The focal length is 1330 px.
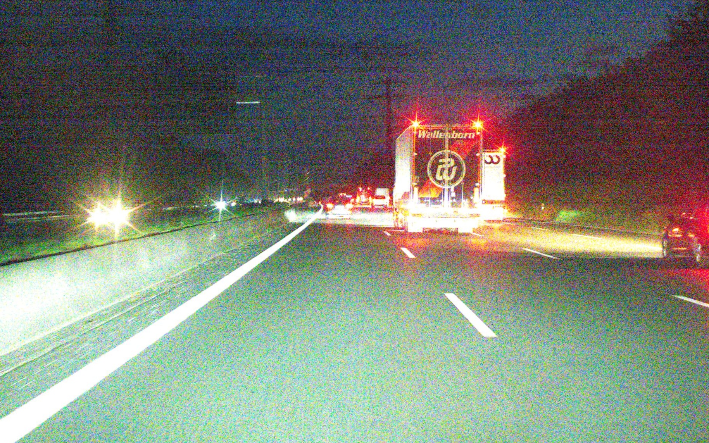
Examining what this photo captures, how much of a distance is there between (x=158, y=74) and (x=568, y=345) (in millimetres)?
67423

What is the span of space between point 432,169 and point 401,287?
78.6 ft

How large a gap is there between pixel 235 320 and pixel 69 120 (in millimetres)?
64681

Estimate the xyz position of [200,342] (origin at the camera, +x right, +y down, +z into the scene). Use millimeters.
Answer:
(-1607, 1261, 13926)

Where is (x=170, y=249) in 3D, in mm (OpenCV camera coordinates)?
(-3289, 502, 23769)

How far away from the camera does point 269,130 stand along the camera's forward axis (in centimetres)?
7739

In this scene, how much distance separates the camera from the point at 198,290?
21268mm

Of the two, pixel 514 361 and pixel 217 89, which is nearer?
pixel 514 361

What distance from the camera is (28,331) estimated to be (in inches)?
523

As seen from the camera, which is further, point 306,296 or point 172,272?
point 172,272

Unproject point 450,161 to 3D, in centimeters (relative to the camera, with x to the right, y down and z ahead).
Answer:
(332, -207, 4583)

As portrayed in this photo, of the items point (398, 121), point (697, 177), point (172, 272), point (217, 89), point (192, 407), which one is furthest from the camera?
point (217, 89)

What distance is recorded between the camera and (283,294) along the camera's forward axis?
20598mm

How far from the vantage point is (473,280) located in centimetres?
2424

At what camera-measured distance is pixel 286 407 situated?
967cm

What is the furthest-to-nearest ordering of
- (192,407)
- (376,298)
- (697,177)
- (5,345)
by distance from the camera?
(697,177) → (376,298) → (5,345) → (192,407)

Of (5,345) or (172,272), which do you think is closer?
(5,345)

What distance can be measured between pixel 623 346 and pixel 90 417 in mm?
6501

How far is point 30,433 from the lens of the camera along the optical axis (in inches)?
339

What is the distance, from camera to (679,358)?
1285 cm

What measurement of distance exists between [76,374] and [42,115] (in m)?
69.8

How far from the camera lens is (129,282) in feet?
63.2

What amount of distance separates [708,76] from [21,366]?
72.4 metres
